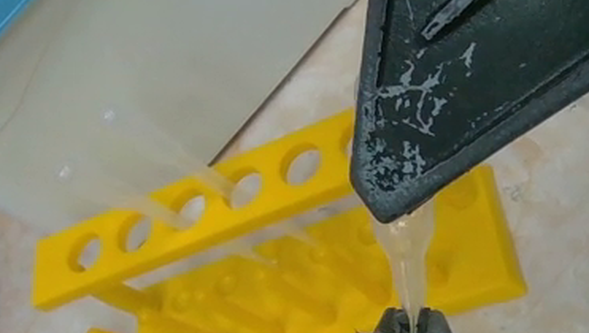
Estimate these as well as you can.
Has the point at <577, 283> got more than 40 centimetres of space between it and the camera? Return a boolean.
false
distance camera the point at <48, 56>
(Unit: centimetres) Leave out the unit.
37.7
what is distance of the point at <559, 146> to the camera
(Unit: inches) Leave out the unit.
14.0
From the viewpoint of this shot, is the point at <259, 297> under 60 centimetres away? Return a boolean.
true
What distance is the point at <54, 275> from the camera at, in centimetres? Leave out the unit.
37.3
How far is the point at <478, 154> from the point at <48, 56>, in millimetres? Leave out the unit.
303
